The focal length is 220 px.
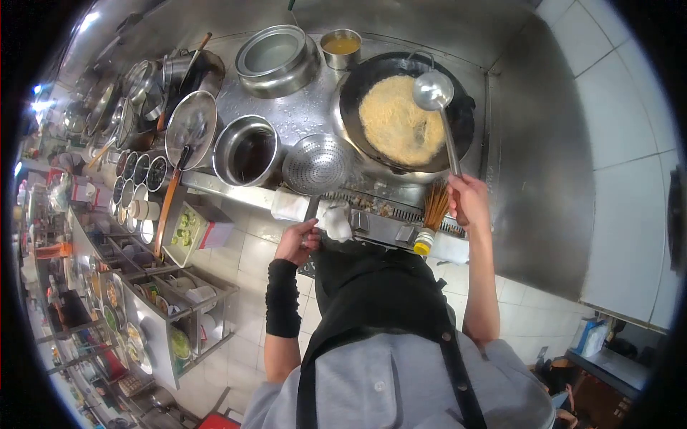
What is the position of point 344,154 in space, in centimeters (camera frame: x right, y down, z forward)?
(-1.9, -22.7, 74.6)

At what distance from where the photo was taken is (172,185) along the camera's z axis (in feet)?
1.960

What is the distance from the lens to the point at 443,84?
560 mm

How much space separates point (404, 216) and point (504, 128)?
60.7cm

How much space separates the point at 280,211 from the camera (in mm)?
747

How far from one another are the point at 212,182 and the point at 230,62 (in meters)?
0.691

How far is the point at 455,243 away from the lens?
711 millimetres

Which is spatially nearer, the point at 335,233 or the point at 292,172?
the point at 335,233

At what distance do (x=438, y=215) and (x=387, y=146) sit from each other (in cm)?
27.7

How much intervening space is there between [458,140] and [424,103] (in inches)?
6.56

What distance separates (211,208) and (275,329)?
5.056 ft

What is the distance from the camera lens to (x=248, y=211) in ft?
5.212

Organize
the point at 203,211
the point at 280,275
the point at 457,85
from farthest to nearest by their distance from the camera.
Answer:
the point at 203,211
the point at 457,85
the point at 280,275

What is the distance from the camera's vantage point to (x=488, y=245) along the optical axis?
0.350m

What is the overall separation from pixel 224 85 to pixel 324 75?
1.739 feet

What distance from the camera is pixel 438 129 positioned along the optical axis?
66.0 centimetres

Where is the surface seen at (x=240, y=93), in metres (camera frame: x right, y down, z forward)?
(-0.539, -0.620, 0.849)

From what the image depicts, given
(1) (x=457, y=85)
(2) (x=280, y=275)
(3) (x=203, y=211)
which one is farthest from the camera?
(3) (x=203, y=211)

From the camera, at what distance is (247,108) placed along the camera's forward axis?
2.760 feet

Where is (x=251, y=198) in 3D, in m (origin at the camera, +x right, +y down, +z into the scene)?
(-0.371, -0.083, 0.771)

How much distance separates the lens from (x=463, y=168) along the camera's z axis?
786 mm

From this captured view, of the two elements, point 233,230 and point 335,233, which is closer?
point 335,233
